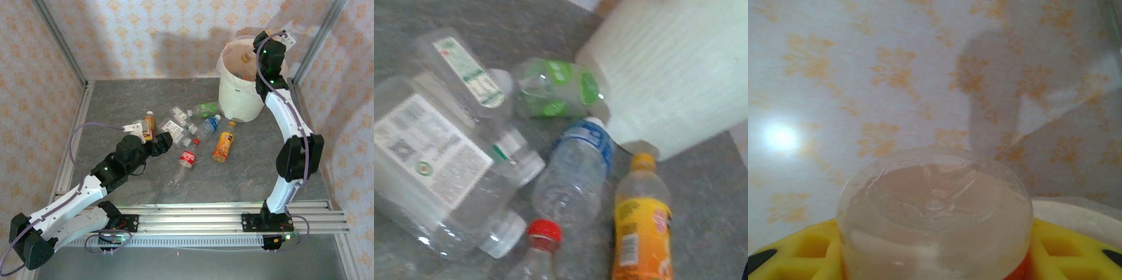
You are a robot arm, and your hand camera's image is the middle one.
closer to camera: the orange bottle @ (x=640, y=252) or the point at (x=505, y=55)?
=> the orange bottle @ (x=640, y=252)
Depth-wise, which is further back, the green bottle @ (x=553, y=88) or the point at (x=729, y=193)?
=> the point at (x=729, y=193)
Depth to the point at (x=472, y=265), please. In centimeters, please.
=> roughly 31.2 cm
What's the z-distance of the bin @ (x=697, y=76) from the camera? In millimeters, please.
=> roughly 417 mm
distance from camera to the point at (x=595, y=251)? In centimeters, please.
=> roughly 40.2 cm
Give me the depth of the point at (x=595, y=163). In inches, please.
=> roughly 14.9 in
